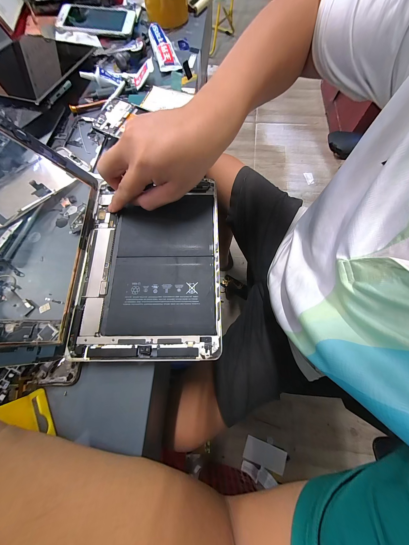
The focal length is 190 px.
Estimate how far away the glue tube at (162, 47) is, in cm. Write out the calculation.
Opposite edges: (150, 23), (172, 71)
True span ≈ 10.4 cm
Span in pixels = √((172 - 150)² + (71 - 23)²) = 53 px
Depth = focal length × true span / span in pixels = 190 × 10.4 / 53 = 37.3 cm
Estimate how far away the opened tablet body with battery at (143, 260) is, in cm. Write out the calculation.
Opposite edges: (101, 183), (101, 361)
True span ≈ 22.2 cm
Span in pixels = 361 - 183 = 178 px
Depth = focal length × true span / span in pixels = 190 × 22.2 / 178 = 23.7 cm
